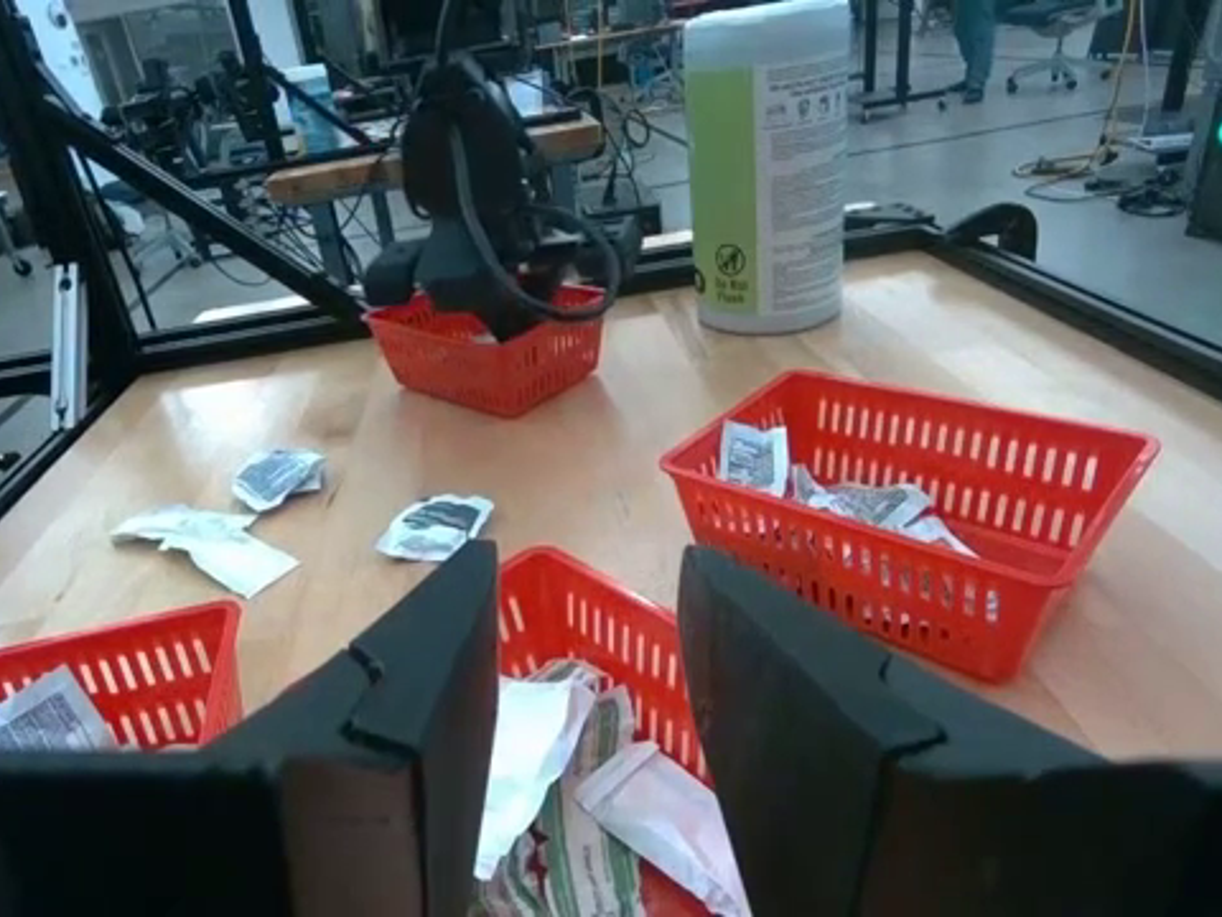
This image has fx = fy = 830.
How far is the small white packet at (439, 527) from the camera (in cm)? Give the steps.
True size ≈ 5.0 cm
Edges: (390, 527), (482, 527)
Size in pixels = 482 - 390 = 92 px
Depth = focal length · true size / size in pixels = 830 · 5.0 / 92 = 45.1 cm
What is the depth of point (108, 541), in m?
0.484
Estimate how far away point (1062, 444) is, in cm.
33.5
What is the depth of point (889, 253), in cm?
71.7
